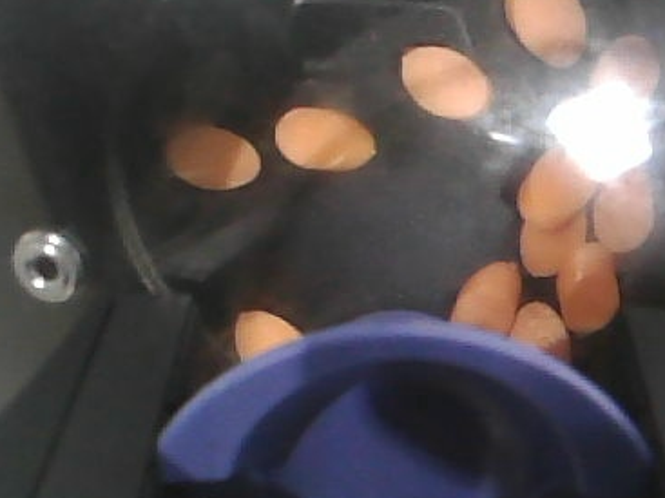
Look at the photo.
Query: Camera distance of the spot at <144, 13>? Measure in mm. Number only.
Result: 204
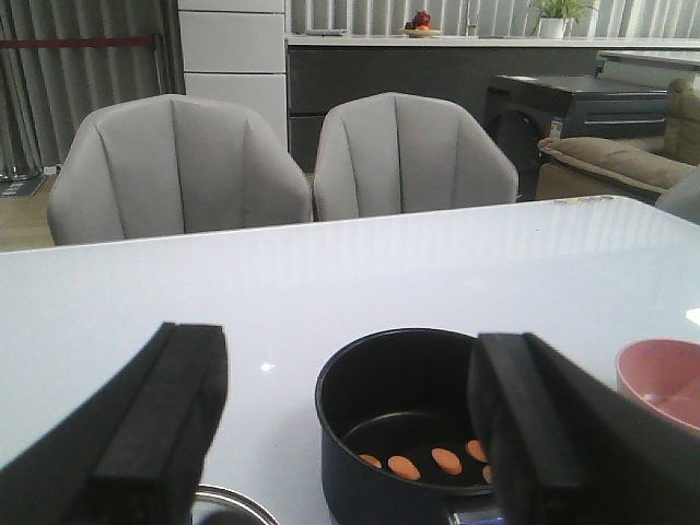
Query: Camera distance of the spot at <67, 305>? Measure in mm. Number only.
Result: 659
